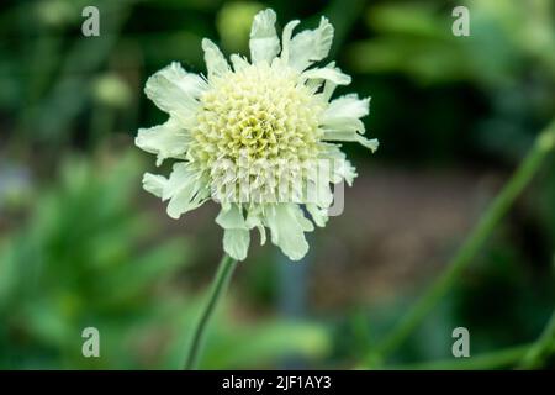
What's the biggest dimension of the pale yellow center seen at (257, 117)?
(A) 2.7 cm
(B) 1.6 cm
A
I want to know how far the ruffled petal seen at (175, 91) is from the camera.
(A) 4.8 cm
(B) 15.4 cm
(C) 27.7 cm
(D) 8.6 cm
C
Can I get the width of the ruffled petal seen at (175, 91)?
0.9 cm.
